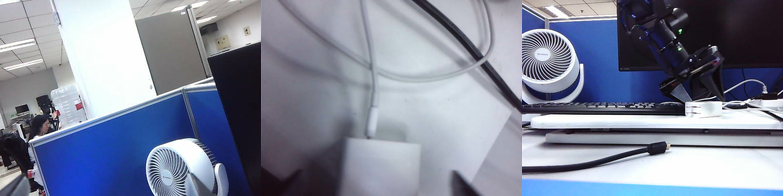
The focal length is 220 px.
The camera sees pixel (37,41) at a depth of 4.47 meters.
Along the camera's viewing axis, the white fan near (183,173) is 0.64 meters out.
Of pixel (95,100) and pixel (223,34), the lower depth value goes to pixel (95,100).
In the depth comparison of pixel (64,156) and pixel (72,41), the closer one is pixel (64,156).
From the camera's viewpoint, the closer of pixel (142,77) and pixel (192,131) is pixel (192,131).
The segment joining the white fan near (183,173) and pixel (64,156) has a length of 0.38 meters.
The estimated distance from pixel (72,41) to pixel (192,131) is 1.49 meters.
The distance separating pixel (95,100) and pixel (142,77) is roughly 0.52 meters.
